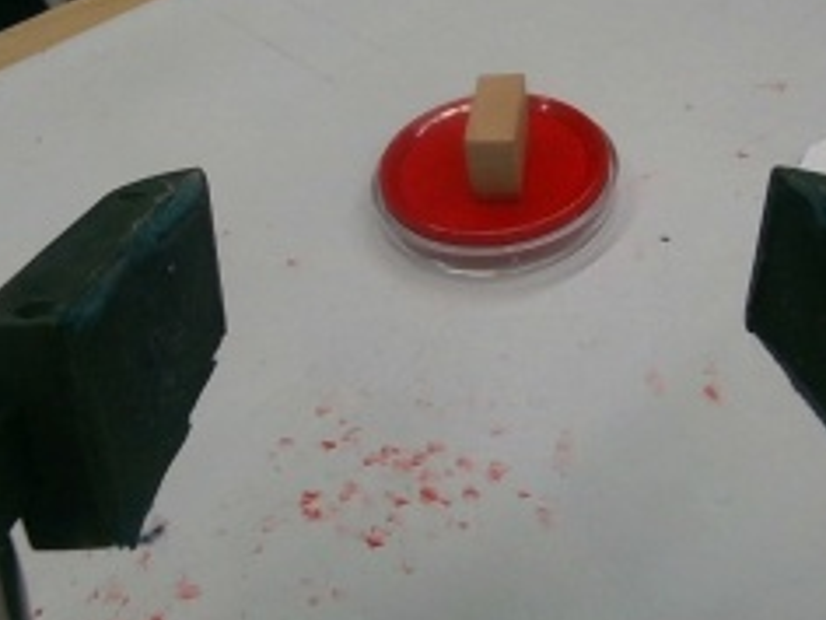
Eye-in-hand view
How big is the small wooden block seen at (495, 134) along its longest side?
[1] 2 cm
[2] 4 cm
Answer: 2
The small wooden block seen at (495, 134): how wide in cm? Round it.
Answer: 2 cm
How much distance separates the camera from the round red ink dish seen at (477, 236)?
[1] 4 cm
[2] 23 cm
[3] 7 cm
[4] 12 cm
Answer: 2
